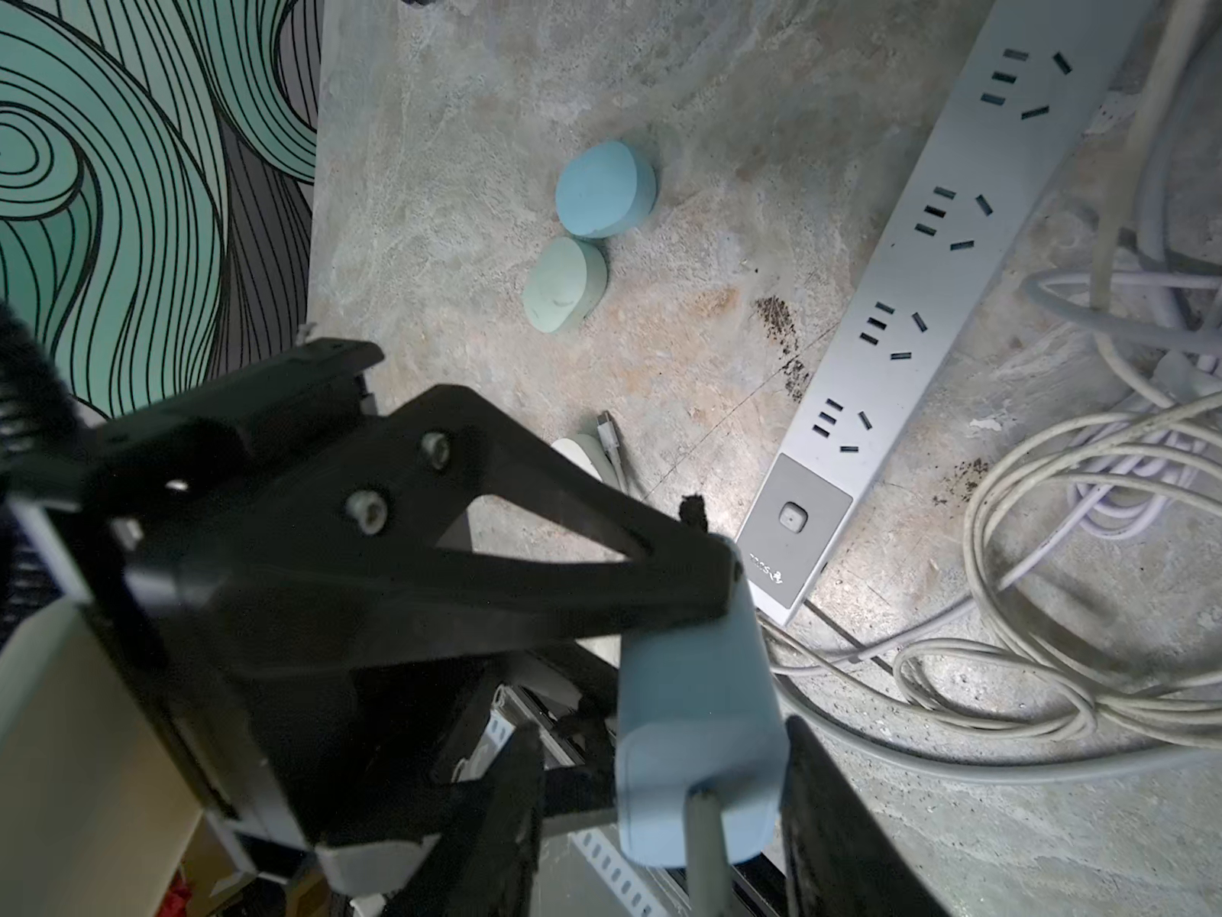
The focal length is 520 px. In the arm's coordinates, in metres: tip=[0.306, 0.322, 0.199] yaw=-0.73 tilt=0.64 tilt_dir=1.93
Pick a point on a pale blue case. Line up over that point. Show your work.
Pale blue case: pixel (693, 708)
Where the gripper would land: (650, 747)
Gap right in the picture ≈ 0.012 m
Gap up in the picture ≈ 0.015 m
Picture right, in the arm's axes = (cos(yaw), sin(yaw)) = (cos(-0.73), sin(-0.73)) = (0.745, -0.667)
Picture up, in the arm's axes = (-sin(yaw), cos(yaw)) = (0.667, 0.745)
Move = gap right × picture right + gap up × picture up = 0.012 × (0.745, -0.667) + 0.015 × (0.667, 0.745) = (0.019, 0.003) m
Goal = tip + move = (0.306, 0.322) + (0.019, 0.003) = (0.325, 0.325) m
Distance to move = √(0.019² + 0.003²) = 0.019 m
Lined up before moving (within 0.02 m)? 0.019 < 0.02, so yes
